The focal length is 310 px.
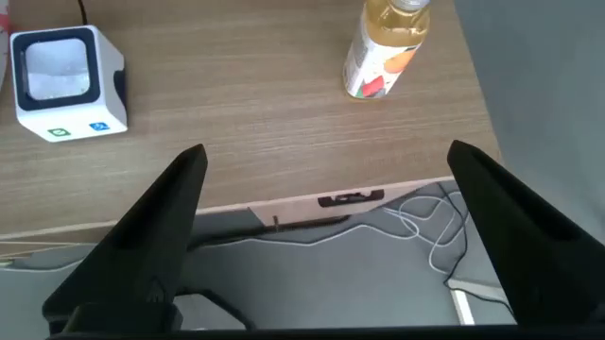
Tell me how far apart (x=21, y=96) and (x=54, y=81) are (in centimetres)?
3.6

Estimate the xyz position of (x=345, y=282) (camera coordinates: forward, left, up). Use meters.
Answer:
(1.082, -0.154, -0.402)

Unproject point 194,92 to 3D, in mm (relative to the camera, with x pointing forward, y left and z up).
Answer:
(411, 142, 101)

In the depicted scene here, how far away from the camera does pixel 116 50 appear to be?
0.392 metres

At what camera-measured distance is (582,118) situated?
1.320 meters

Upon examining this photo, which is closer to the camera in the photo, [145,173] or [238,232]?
[145,173]

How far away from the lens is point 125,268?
0.228ft

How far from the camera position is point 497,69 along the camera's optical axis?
135.5 centimetres

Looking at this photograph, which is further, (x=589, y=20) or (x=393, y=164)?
(x=589, y=20)

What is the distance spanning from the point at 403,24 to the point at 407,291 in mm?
1028

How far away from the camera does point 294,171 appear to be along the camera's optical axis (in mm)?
393

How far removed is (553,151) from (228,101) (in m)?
1.419

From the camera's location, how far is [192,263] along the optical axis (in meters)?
1.043

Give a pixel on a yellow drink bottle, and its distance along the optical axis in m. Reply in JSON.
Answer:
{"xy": [383, 47], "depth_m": 0.310}

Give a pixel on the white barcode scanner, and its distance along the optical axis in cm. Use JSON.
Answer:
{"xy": [64, 83], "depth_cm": 34.1}

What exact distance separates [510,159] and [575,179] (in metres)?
0.271

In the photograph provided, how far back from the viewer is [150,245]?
0.077 metres

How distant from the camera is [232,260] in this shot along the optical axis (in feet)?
3.462

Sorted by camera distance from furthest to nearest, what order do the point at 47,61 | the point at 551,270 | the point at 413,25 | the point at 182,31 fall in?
1. the point at 182,31
2. the point at 47,61
3. the point at 413,25
4. the point at 551,270
